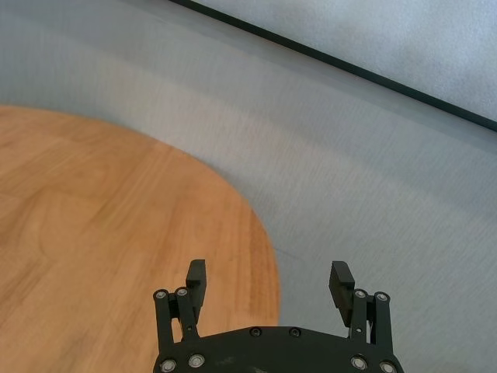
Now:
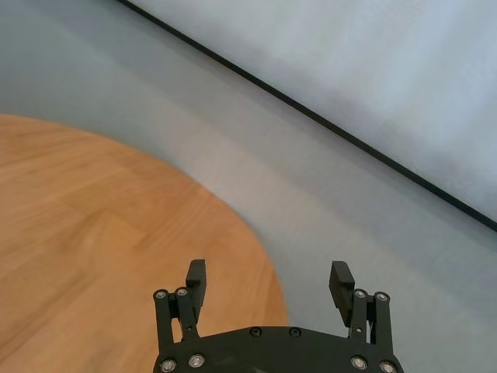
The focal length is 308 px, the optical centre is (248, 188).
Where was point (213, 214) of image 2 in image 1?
[175, 167]
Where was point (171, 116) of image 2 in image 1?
[101, 68]
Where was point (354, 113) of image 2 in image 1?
[304, 20]
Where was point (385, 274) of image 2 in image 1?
[364, 189]
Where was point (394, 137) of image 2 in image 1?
[351, 39]
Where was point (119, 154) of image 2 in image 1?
[51, 123]
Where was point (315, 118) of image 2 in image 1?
[262, 34]
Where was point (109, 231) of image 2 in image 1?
[56, 210]
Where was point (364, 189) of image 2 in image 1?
[329, 104]
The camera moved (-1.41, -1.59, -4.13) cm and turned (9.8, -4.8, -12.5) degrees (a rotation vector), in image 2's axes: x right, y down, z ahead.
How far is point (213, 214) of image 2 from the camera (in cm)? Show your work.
In image 1: (175, 167)
Lens distortion: small
With the camera's turn undone = (175, 167) rotated by (-9.8, 4.8, 12.5) degrees = (202, 207)
Disparity in x = 202 - 213 = -11 px
Pixels from centre = 202 - 248 = -46 px
Depth = (focal length * move right - pixels from centre * move ahead) / disparity = (308 * (-1.41) - (-46) * (-4.13)) / (-11) = (-434.28 - 189.98) / (-11) = -624.26 / (-11) = 56.8 cm
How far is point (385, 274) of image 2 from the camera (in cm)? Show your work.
In image 1: (364, 189)
Lens distortion: small
With the camera's turn undone = (364, 189) rotated by (-9.8, 4.8, 12.5) degrees = (388, 273)
Disparity in x = 388 - 385 = 3 px, too small to triangulate
Depth by eye: about 53.9 cm
